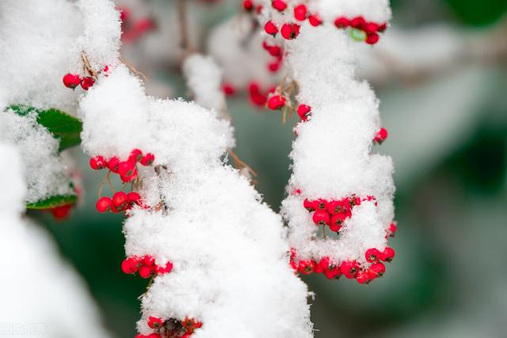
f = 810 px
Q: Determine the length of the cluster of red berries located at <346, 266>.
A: Based on the photo, the length of the cluster of red berries located at <346, 266> is estimated at 4.3 cm.
